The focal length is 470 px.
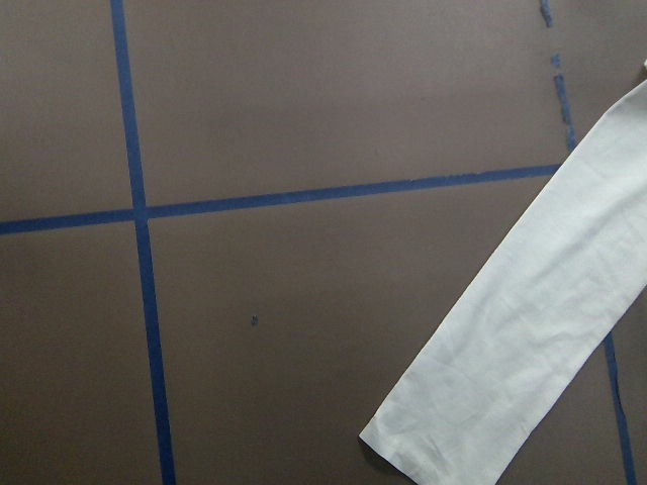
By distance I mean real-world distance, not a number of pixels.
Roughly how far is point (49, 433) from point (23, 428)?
18mm

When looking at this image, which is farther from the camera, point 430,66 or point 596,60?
point 596,60

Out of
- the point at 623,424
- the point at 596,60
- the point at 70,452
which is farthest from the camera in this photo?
the point at 596,60

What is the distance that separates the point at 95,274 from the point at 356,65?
285mm

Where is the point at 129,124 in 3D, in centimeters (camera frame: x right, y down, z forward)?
(-15.9, -9.9, 38.6)

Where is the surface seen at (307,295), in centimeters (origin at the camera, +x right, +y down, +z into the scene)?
(-1.4, 4.2, 39.6)

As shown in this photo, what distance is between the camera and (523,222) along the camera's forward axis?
434mm

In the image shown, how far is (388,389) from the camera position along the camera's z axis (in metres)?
0.400

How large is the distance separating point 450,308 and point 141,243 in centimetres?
26.8

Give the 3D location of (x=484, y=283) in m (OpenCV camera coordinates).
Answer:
(0.144, 0.034, 0.422)

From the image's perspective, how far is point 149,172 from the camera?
0.384 metres

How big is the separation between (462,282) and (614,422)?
7.61 inches

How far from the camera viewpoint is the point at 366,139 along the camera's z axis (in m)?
0.419

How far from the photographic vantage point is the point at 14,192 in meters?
0.365

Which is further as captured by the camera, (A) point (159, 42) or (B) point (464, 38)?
(B) point (464, 38)

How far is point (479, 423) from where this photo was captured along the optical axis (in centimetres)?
40.6

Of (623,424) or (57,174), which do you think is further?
(623,424)

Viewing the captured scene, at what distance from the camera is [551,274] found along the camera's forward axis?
433mm

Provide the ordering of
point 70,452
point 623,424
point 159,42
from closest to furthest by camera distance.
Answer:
point 70,452, point 159,42, point 623,424

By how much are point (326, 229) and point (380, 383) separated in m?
0.139

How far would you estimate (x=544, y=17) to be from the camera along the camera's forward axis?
0.464 metres

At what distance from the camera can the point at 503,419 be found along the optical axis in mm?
410

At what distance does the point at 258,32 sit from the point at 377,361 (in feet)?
0.997
